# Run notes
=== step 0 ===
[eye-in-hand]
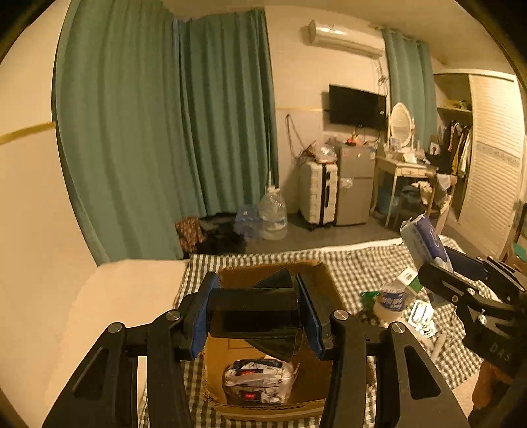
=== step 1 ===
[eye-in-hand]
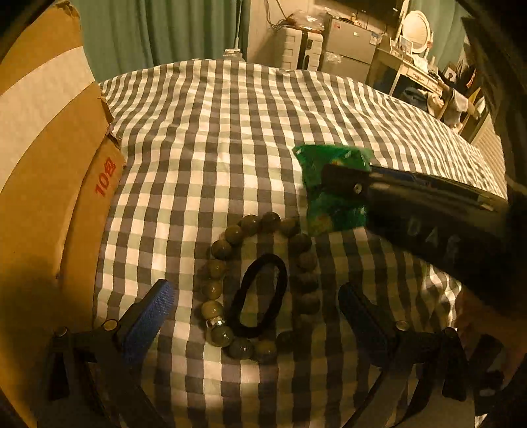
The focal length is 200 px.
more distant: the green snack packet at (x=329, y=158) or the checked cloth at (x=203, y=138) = The checked cloth
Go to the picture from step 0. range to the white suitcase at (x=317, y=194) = 1.73 m
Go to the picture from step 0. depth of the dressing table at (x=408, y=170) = 1.57 m
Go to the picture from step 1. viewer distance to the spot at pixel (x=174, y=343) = 0.09 m
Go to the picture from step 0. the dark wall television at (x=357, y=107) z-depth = 1.64 m
